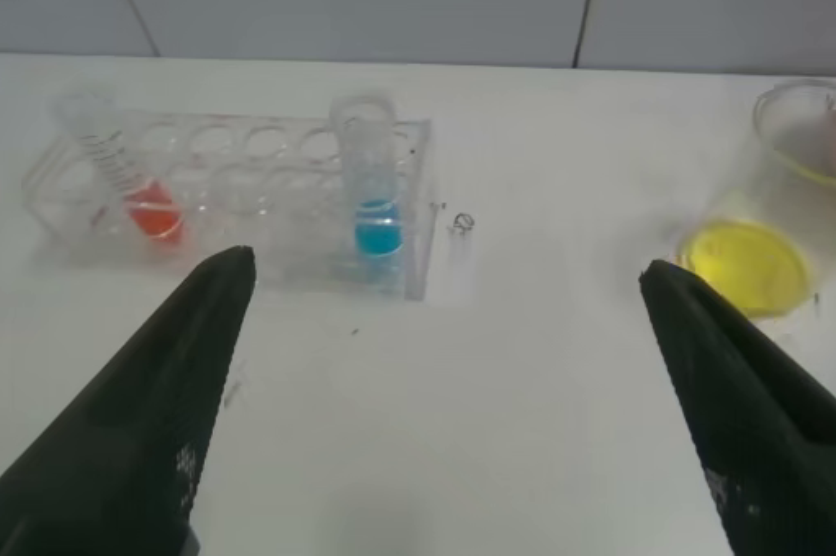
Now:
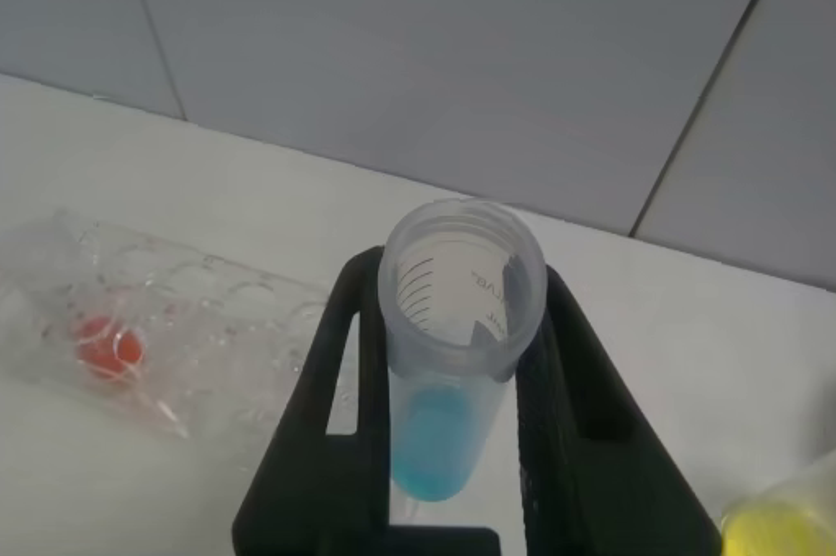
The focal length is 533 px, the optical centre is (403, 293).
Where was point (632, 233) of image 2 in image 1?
[574, 64]
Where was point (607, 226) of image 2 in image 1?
[552, 63]
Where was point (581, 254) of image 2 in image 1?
[533, 87]
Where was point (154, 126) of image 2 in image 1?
[135, 63]
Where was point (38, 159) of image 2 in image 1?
[36, 109]
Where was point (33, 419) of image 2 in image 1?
[104, 289]
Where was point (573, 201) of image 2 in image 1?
[518, 46]
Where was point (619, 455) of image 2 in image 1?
on the gripper
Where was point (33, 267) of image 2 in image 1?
[63, 188]
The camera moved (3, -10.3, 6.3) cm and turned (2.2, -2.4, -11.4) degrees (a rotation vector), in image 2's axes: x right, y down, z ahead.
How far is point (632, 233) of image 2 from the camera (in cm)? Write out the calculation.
Same point in image 1: (574, 64)
Lens distortion: small
Corrected for the turn = (574, 64) rotated by (-2.2, 2.4, 11.4) degrees = (636, 125)
Parallax in y = 125 - 233 = -108 px
Pixels from centre = 125 - 293 = -168 px
Depth = (focal length · move down - pixels from centre · move ahead) / parallax = (533 · (-10.3) - (-168) · 6.3) / (-108) = (-5489.9 - (-1058.4)) / (-108) = -4431.5 / (-108) = 41.0 cm
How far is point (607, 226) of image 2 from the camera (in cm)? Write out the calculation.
Same point in image 1: (552, 63)
Lens distortion: small
Corrected for the turn = (552, 63) rotated by (-2.2, 2.4, 11.4) degrees = (615, 120)
Parallax in y = 120 - 226 = -106 px
Pixels from centre = 120 - 293 = -173 px
Depth = (focal length · move down - pixels from centre · move ahead) / parallax = (533 · (-10.3) - (-173) · 6.3) / (-106) = (-5489.9 - (-1089.9)) / (-106) = -4400 / (-106) = 41.5 cm
